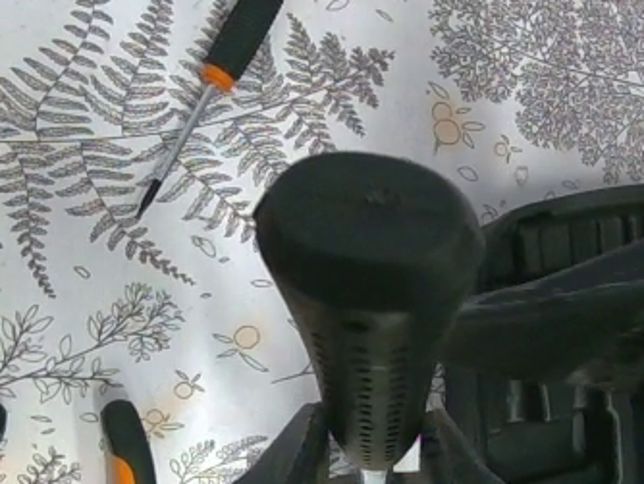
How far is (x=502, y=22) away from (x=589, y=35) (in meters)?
0.042

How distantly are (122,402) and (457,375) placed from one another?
0.370 ft

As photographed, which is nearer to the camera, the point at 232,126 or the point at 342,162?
the point at 342,162

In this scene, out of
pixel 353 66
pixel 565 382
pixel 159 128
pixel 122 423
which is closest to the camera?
pixel 565 382

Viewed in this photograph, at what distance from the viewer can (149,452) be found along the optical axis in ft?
0.772

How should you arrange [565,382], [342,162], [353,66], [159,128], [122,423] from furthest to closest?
[353,66]
[159,128]
[122,423]
[565,382]
[342,162]

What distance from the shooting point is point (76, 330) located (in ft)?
0.792

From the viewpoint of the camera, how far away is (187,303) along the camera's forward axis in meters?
0.253

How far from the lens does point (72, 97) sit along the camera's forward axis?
24.5cm

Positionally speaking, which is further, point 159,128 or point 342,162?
point 159,128

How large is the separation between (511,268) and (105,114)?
0.151 meters

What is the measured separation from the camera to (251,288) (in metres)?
0.260

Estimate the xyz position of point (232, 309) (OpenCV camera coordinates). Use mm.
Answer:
(-30, 23, 257)

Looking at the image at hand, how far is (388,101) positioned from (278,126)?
0.142 feet

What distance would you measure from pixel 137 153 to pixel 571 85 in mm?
174

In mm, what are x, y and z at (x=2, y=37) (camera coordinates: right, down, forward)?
(-95, -60, 240)

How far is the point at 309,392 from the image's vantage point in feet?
0.867

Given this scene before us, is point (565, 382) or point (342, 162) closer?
point (342, 162)

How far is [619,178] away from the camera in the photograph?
0.314 metres

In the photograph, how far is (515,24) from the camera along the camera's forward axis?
11.78 inches

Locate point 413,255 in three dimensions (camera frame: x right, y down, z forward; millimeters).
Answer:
(8, 1, 64)

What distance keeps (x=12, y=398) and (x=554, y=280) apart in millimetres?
166

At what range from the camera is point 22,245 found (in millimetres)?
238
